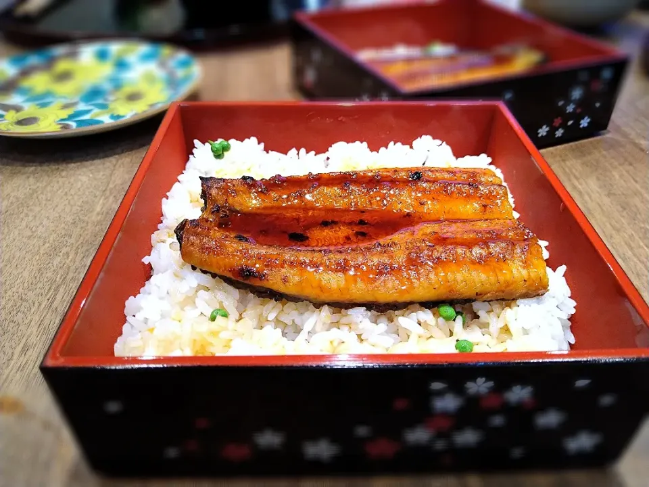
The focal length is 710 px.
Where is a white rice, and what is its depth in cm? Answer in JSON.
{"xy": [303, 321], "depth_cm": 22.5}
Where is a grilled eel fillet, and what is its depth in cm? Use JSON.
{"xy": [368, 238], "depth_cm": 23.7}
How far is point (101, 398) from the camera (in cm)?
17.7
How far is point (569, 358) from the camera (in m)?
0.178
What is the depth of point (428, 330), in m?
0.224
